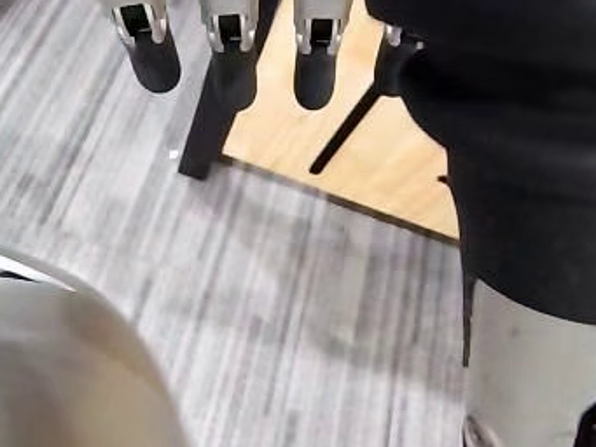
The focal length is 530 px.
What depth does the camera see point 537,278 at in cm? 7.3
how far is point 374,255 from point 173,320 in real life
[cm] 28.4
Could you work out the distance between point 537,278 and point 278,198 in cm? 65.6
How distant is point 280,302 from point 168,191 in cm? 20.5
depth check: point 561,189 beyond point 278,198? no
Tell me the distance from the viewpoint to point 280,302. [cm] 66.7
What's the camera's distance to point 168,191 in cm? 68.3
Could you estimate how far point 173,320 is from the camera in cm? 62.0
